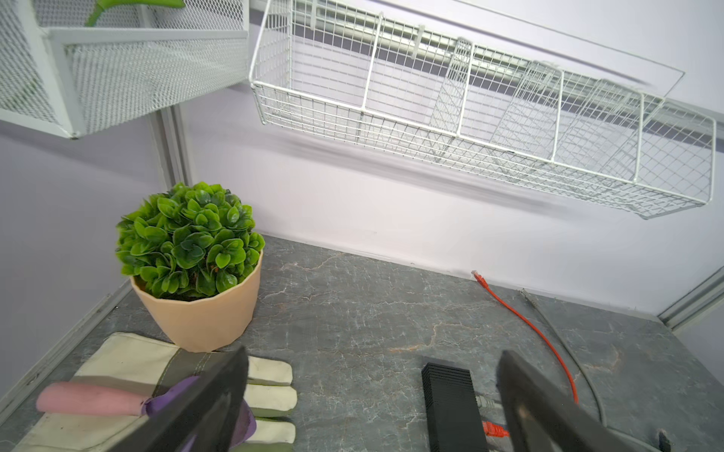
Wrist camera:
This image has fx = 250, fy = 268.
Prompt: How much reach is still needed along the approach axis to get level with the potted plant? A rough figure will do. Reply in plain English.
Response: The forward distance from the fingertips along the approach axis to the potted plant is 175 mm.

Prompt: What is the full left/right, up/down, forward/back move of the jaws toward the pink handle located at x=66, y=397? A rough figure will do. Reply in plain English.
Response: Reaching the pink handle means the fingers travel 302 mm to the left, 176 mm down and 98 mm forward.

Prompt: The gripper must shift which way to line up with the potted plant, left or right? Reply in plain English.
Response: Compared with the jaws, the potted plant is off to the left.

